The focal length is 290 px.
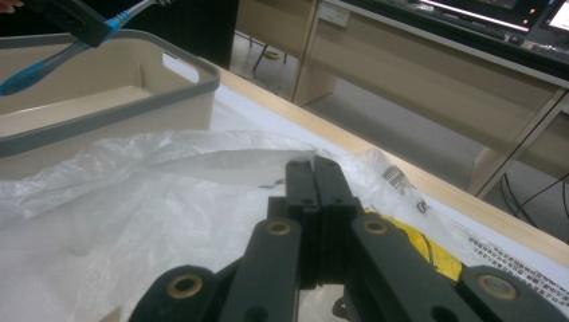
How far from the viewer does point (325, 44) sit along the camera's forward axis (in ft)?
5.55

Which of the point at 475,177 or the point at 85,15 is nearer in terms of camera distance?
the point at 85,15

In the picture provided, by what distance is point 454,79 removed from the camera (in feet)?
4.56

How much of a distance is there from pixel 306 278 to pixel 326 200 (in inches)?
0.89

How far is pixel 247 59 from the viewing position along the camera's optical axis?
2568 mm

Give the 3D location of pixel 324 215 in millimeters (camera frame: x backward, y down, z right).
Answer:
(-80, 15, 11)

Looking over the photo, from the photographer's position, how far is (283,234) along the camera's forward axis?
0.07 metres

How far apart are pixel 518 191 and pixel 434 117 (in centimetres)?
78.1

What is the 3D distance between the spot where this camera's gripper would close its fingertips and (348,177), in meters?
0.25

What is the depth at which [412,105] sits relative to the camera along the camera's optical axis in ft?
5.14

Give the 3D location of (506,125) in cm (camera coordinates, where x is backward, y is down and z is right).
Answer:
(-135.2, -16.6, 103.9)

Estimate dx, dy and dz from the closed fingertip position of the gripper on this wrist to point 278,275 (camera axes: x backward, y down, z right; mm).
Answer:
(58, 15, -10)

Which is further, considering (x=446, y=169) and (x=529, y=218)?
(x=446, y=169)

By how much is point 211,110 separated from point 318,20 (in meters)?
1.48

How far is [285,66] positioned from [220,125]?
2293mm

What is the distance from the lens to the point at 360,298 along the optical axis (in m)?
0.07

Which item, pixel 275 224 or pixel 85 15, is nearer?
pixel 275 224

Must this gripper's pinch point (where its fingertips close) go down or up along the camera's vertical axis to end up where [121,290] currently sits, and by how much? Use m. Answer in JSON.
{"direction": "down", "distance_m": 0.096}

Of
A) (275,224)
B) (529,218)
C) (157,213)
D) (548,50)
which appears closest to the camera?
(275,224)

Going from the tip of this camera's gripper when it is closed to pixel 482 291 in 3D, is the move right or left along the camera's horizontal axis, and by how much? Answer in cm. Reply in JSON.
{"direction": "right", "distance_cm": 2.7}

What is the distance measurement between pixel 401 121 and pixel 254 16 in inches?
52.09

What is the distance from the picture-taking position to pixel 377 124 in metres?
2.14

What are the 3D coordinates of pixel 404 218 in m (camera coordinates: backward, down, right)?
(-0.298, 0.058, 0.123)

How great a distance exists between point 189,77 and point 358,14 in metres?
1.34

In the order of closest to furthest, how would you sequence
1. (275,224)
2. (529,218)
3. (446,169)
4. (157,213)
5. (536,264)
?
(275,224)
(157,213)
(536,264)
(529,218)
(446,169)

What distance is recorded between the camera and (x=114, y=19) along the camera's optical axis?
9.98 inches

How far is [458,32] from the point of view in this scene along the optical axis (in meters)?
1.25
